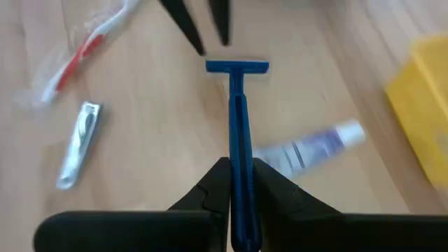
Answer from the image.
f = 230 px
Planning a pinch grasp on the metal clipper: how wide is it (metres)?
0.016 meters
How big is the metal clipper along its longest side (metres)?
0.078 meters
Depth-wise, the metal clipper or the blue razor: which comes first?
the blue razor
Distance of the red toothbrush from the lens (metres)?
0.226 meters
